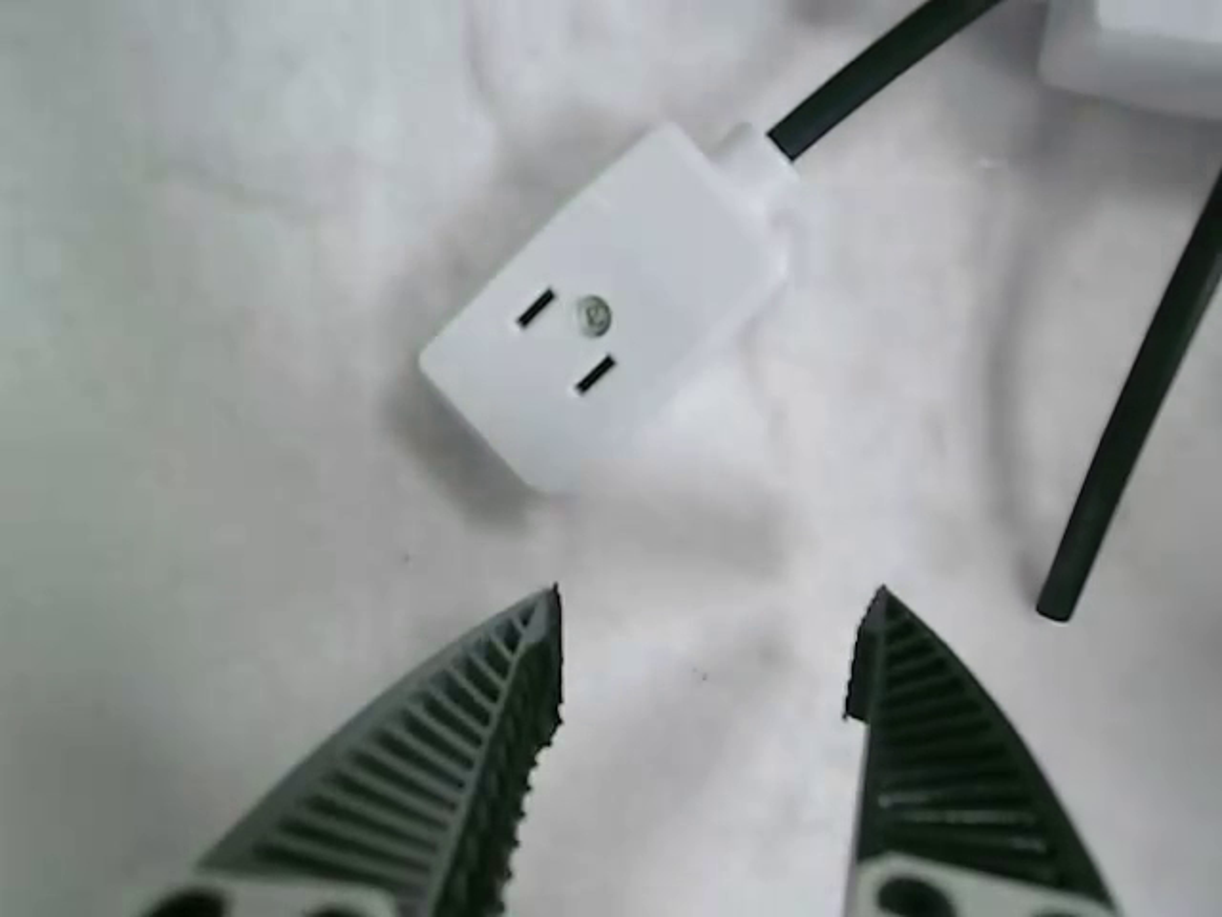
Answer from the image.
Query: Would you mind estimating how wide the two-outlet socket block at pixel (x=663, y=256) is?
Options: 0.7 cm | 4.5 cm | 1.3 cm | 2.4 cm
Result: 2.4 cm
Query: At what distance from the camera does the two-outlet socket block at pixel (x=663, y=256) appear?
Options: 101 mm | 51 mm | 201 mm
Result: 101 mm
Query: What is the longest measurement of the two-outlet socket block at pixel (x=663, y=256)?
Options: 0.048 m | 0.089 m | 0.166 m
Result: 0.048 m
